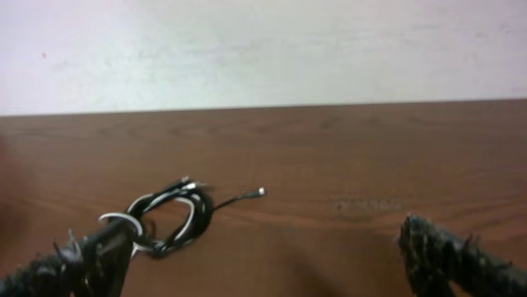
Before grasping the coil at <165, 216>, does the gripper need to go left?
yep
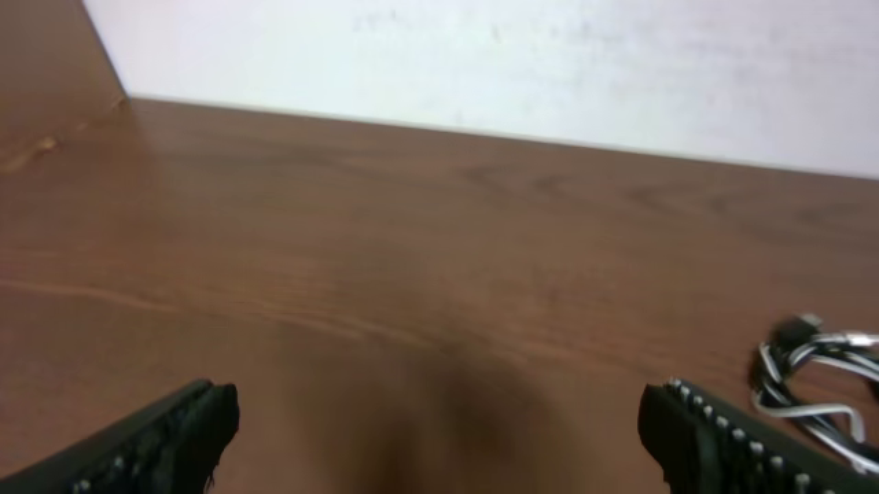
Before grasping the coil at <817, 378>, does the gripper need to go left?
nope
